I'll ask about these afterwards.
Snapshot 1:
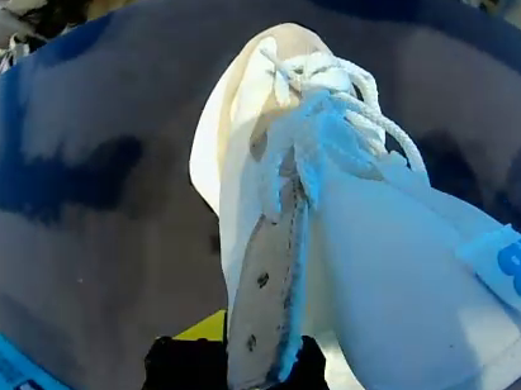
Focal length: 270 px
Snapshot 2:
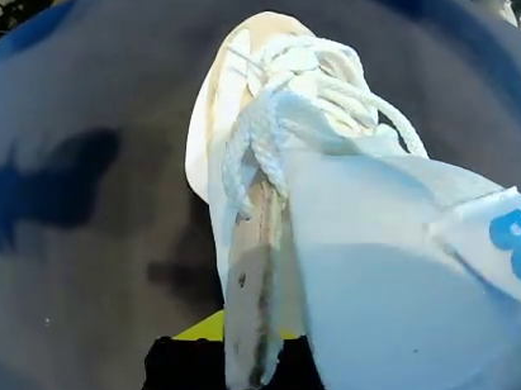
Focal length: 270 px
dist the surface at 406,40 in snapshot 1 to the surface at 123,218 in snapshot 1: 14.4 inches
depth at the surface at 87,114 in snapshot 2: 7.8 inches
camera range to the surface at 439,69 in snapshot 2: 7.8 inches
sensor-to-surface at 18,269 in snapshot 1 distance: 12.7 inches
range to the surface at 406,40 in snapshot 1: 8.6 inches
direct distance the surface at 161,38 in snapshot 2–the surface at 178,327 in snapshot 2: 9.8 inches
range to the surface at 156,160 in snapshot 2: 7.6 inches
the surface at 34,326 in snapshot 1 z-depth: 12.5 inches
